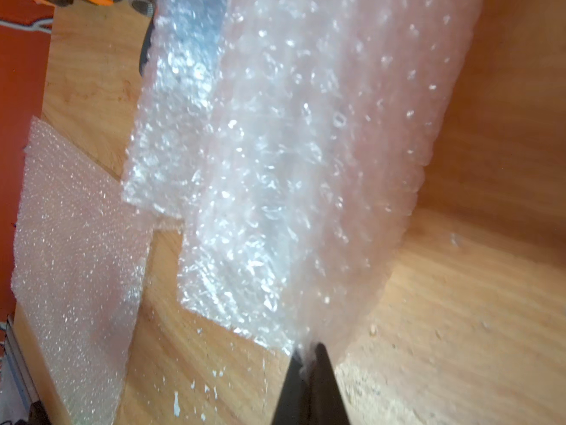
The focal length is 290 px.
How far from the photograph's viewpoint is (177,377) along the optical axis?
275 millimetres

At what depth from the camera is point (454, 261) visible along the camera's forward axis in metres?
0.132

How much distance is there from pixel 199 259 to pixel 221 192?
0.028 m

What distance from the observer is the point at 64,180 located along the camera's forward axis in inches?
17.83

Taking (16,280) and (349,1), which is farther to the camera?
(16,280)

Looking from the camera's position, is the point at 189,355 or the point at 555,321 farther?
the point at 189,355

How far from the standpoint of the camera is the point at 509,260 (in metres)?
0.118

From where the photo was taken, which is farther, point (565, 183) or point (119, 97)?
point (119, 97)

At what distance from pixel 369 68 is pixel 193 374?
0.865 ft

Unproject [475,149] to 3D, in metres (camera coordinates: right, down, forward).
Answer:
(0.089, -0.028, 0.124)

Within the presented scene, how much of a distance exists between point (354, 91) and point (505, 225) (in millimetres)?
93

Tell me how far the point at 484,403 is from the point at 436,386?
0.020m

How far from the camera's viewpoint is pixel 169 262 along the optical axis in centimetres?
28.2

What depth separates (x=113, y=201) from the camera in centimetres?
35.1

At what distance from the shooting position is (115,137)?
0.351 m

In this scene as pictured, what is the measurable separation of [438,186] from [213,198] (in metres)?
0.105

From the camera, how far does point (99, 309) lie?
0.373 meters

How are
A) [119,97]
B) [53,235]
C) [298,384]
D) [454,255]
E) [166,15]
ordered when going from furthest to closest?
1. [53,235]
2. [119,97]
3. [166,15]
4. [454,255]
5. [298,384]

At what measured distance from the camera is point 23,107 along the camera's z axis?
0.541m

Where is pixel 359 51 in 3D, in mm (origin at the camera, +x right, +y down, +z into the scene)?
(23, -45, 82)

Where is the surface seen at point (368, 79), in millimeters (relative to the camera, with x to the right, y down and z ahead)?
(26, -38, 83)

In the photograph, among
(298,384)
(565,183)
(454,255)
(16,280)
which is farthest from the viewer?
(16,280)

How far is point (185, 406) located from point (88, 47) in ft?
1.387
